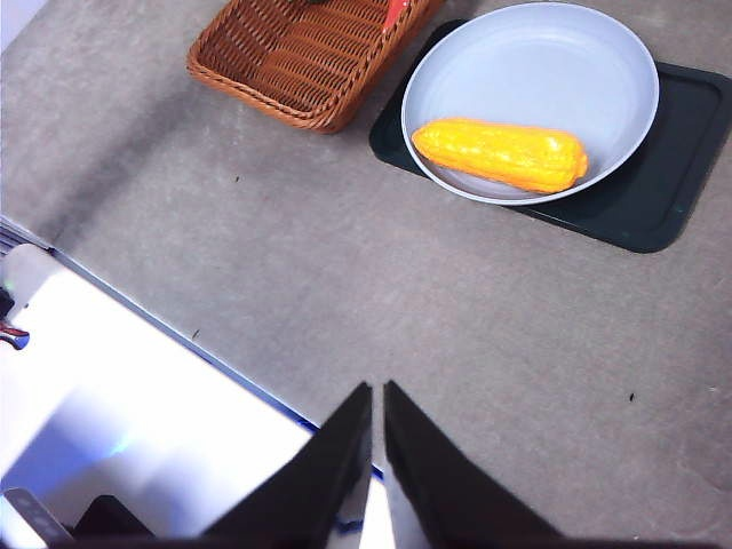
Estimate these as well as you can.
Question: What depth does the camera see point (219, 159) at?
Answer: about 0.533 metres

Question: What distance is point (297, 361) from the camera at?
Answer: about 0.421 metres

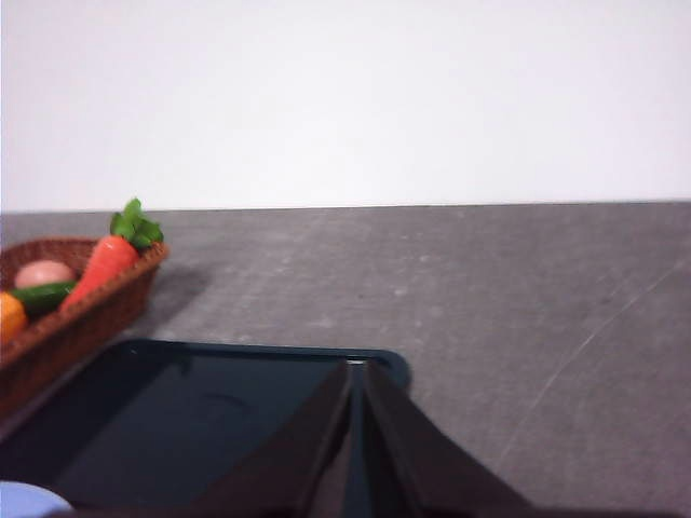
Question: What depth does the camera see point (601, 464) at?
Answer: about 0.284 metres

Question: What distance is point (364, 194) from the camera at?
Answer: about 0.745 metres

